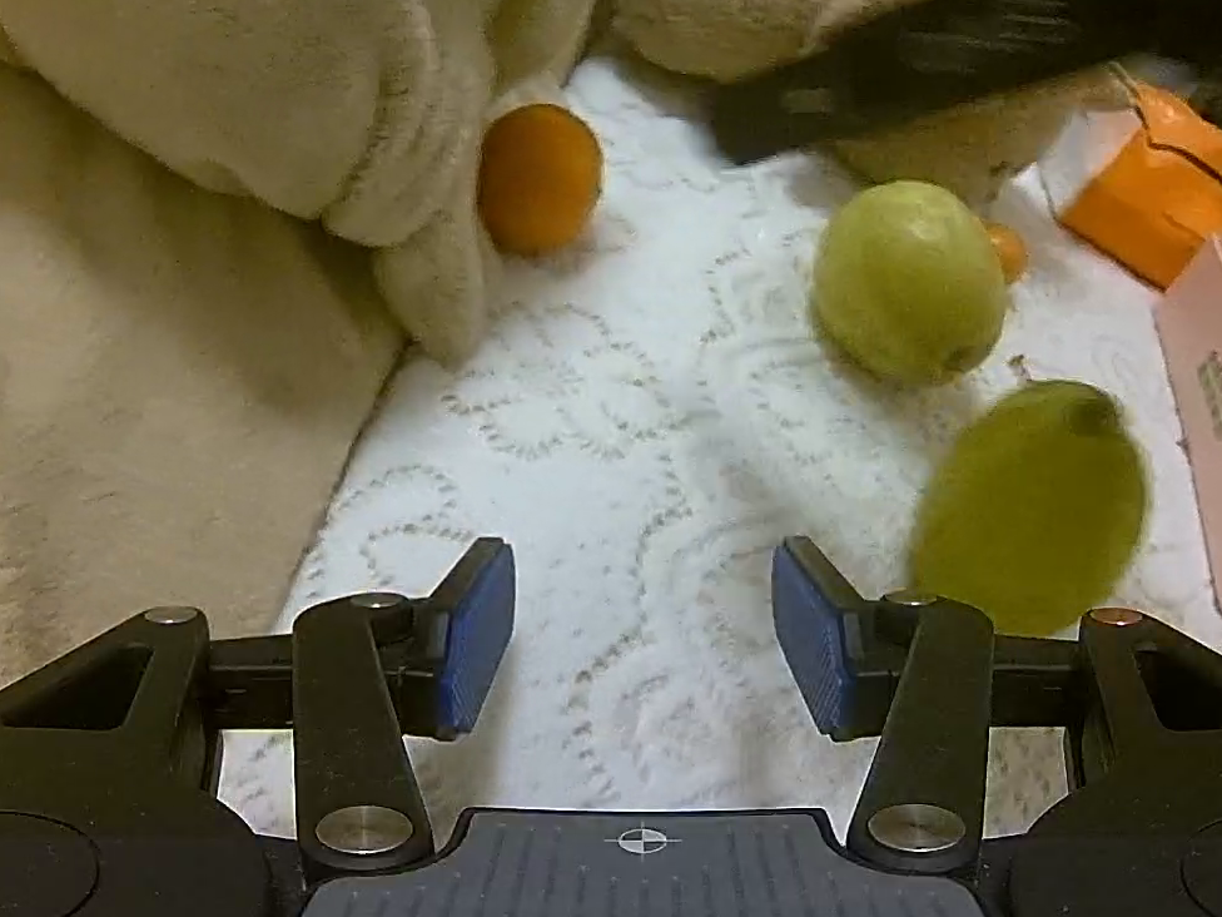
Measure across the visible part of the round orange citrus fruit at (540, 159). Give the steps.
Real size ≈ 4.4 cm
Edges: (540, 102), (540, 257)
Size in pixels = 257 - 102 = 155 px
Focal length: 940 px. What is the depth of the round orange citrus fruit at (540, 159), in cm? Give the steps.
Depth = focal length × real size / size in pixels = 940 × 4.4 / 155 = 26.7 cm
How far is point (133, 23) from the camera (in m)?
0.141
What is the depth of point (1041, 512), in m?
0.191
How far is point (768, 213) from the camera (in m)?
0.336
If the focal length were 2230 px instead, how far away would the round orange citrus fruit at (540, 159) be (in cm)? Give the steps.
Depth = focal length × real size / size in pixels = 2230 × 4.4 / 155 = 63.3 cm
